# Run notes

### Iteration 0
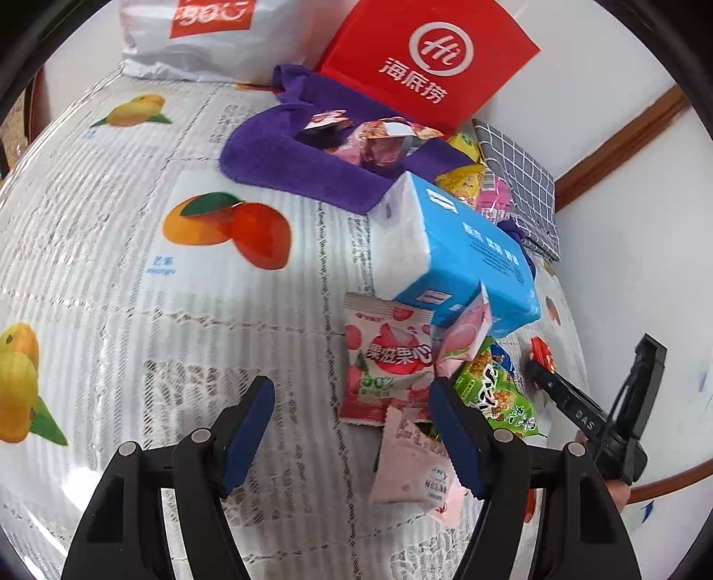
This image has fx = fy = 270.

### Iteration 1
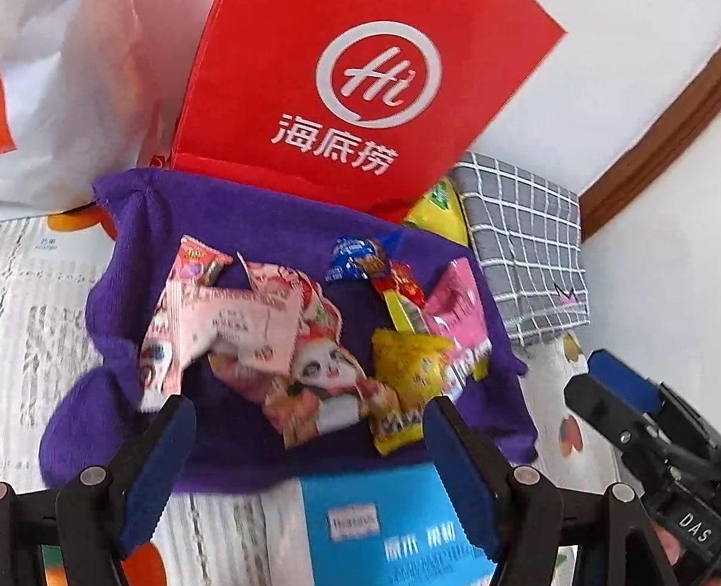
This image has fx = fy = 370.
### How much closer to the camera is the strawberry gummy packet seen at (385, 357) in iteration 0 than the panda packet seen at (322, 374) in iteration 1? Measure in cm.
4

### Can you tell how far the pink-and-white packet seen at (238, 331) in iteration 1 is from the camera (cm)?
18

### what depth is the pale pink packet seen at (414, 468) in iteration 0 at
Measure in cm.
12

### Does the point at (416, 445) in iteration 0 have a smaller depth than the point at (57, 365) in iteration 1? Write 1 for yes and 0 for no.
1

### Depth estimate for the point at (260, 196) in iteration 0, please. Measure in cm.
17

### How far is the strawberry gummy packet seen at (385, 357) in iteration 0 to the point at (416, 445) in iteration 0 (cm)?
5

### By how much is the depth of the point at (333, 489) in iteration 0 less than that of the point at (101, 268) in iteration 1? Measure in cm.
8

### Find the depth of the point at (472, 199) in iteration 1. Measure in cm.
39

